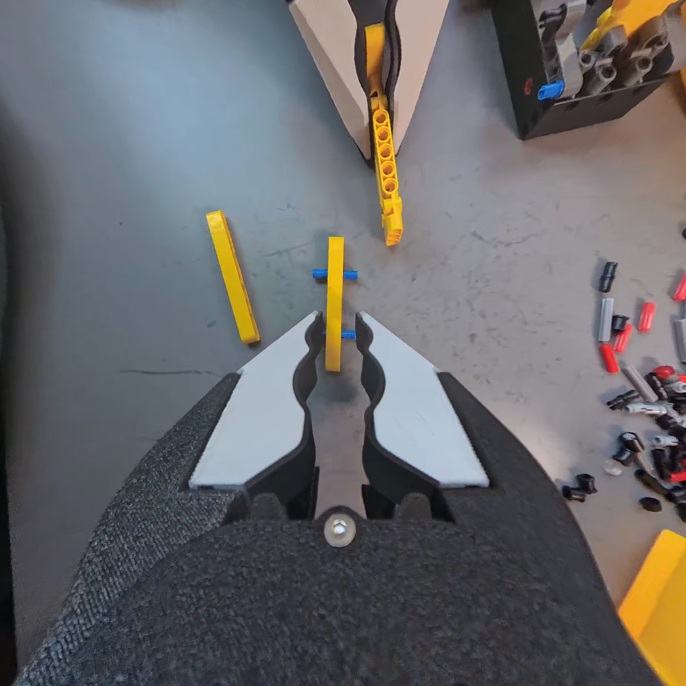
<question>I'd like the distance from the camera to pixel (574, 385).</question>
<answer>Its depth is about 16.1 cm.</answer>
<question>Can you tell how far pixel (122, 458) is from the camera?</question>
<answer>Maybe 15.6 cm.</answer>
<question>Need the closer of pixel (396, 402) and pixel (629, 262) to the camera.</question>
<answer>Pixel (396, 402) is closest.</answer>
